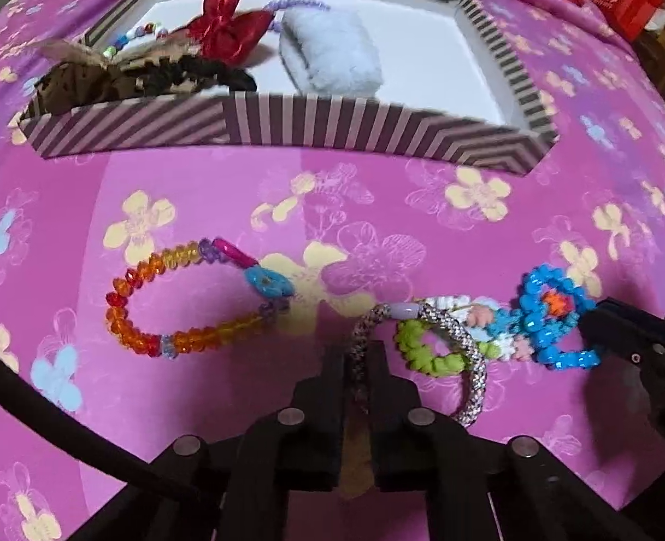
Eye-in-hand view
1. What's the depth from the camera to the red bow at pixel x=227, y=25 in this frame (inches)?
The camera sees the red bow at pixel x=227, y=25 at a depth of 7.2 inches.
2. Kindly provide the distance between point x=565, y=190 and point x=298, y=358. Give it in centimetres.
Measured in 3D, the distance from point x=565, y=190 to point x=298, y=358 is 20.6 centimetres.
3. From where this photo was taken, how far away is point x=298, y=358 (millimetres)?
The estimated depth of point x=298, y=358 from the camera is 133 millimetres.
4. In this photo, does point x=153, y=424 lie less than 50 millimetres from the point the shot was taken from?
No
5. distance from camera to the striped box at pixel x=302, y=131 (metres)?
The estimated depth of the striped box at pixel x=302, y=131 from the camera is 0.159 metres.
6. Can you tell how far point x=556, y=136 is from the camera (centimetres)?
From the lens, point x=556, y=136 is about 15.1 centimetres away.
